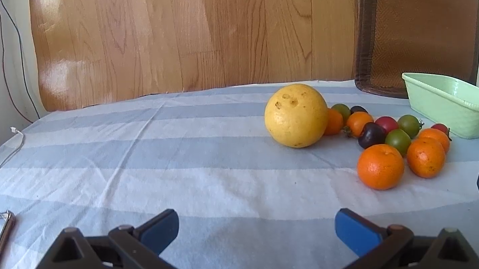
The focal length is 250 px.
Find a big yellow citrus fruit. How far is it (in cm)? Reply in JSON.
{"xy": [297, 111], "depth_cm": 22.9}
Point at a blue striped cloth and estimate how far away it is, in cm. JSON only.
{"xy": [256, 204], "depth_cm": 19.1}
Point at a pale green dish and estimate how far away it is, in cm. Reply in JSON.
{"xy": [472, 112], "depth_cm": 23.0}
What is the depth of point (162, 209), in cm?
18.7
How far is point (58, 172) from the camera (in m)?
0.233
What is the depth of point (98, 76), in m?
0.463
